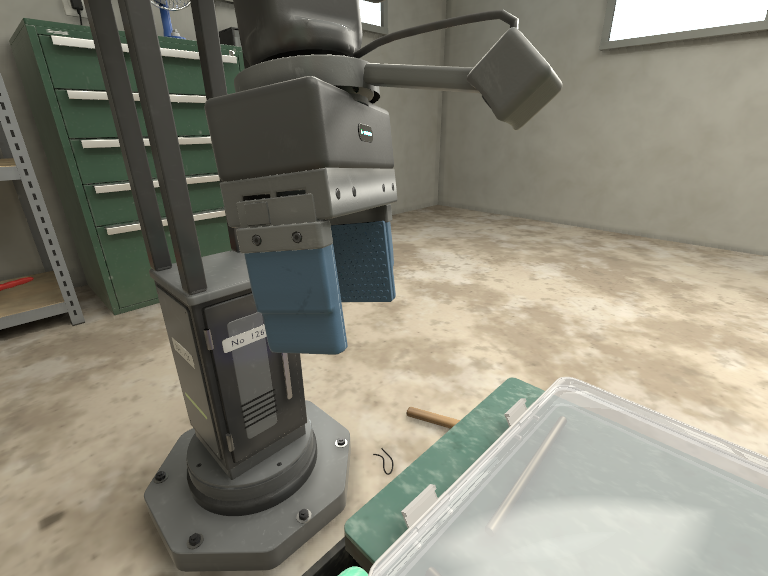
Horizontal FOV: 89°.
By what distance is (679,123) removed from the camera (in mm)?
2214

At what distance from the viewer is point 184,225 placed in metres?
0.50

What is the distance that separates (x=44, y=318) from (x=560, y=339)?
1.90m

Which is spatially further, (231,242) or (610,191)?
(610,191)

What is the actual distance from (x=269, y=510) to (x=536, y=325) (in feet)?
3.52

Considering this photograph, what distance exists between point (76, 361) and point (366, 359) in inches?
35.60

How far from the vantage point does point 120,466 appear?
0.84 metres

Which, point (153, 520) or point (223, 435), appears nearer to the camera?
point (223, 435)

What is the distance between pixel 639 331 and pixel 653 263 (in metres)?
0.87

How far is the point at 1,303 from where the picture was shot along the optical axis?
1.38 meters

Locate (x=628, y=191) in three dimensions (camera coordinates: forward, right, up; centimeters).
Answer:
(248.0, 155.6, 61.4)

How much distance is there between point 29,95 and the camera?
57.10 inches

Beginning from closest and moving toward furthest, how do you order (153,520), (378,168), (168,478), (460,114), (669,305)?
(378,168), (153,520), (168,478), (669,305), (460,114)

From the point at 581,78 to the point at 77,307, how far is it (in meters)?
2.96

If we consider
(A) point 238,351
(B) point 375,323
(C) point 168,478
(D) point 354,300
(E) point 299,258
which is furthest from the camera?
(B) point 375,323

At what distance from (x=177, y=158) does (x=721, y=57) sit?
2737mm

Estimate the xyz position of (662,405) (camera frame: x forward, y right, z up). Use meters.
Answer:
(1.004, 0.717, -0.302)

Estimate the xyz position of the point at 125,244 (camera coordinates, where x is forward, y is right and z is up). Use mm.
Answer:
(1471, -975, 164)

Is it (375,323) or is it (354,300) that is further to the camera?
(375,323)

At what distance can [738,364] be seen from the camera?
117.1 centimetres

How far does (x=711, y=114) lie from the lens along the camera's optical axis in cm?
211.0

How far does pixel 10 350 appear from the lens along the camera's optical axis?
4.196ft

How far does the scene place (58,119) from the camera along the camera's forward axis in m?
1.25
